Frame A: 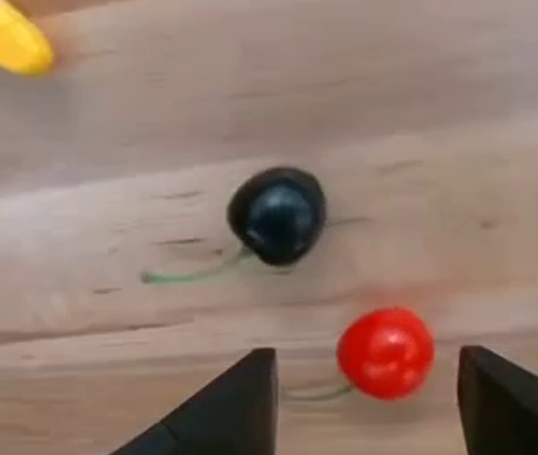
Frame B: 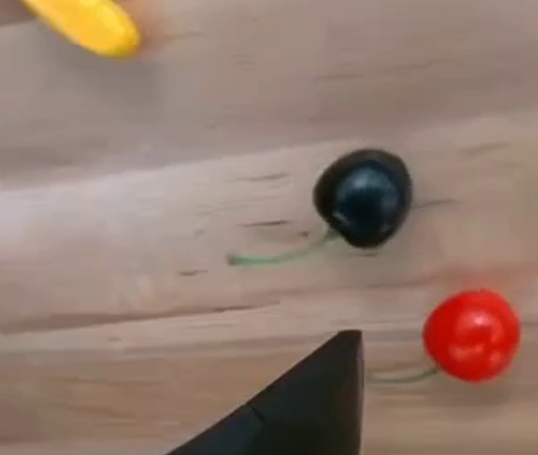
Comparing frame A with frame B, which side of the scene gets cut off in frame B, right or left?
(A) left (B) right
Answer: B
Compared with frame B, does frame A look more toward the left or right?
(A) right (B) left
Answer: A
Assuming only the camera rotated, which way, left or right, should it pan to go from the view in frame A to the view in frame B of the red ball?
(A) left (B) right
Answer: A
